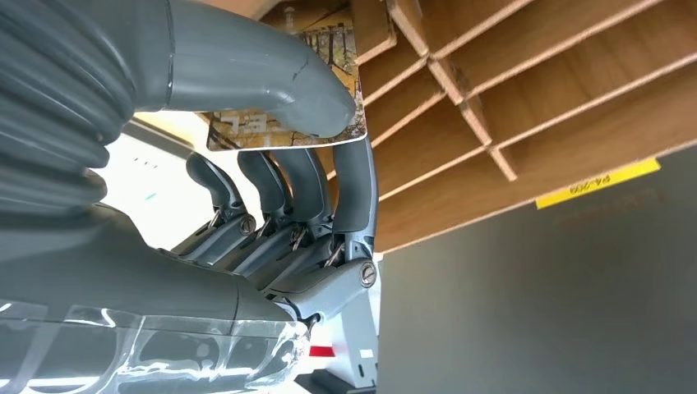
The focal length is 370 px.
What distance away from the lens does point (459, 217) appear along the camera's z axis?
0.178 meters

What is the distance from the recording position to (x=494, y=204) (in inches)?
6.59

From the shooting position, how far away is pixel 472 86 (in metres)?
0.131

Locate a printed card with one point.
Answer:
(335, 49)
